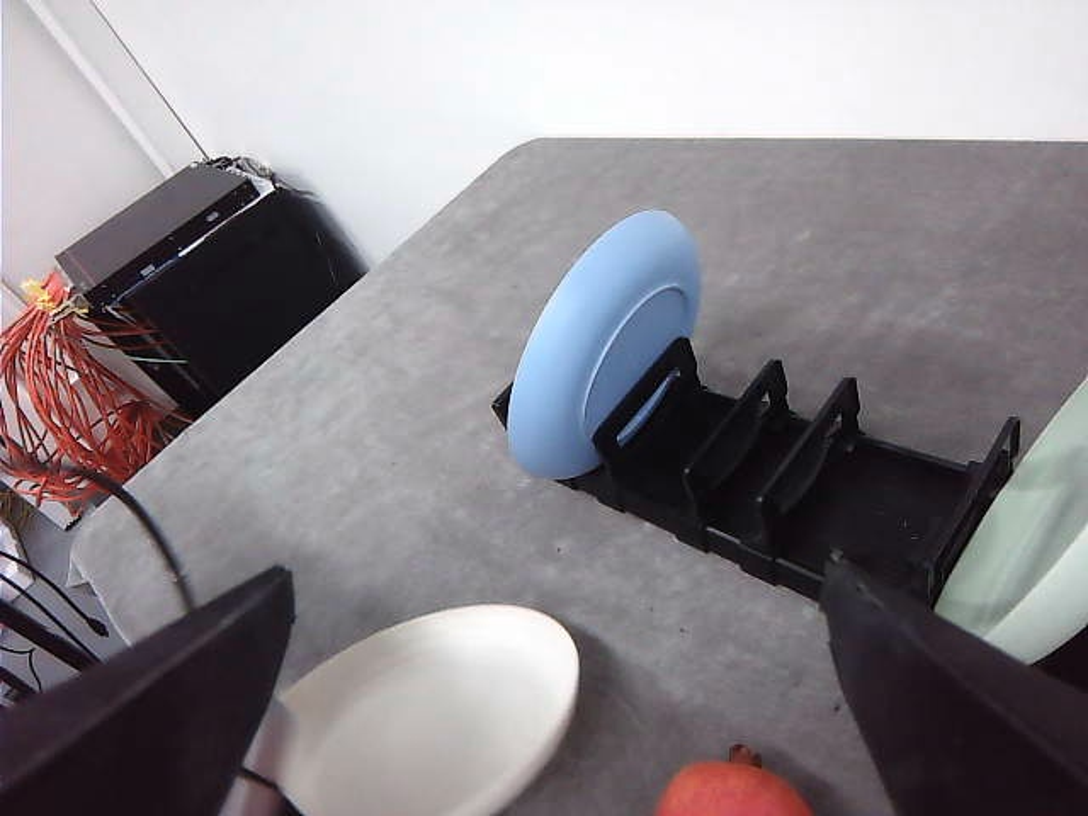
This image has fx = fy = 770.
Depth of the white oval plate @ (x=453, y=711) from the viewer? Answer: 469 millimeters.
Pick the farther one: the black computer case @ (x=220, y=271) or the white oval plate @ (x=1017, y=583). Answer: The black computer case.
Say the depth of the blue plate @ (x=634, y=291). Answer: 468 millimeters.
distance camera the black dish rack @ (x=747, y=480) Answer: 518 millimeters.
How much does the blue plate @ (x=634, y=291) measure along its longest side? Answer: 184 millimeters.
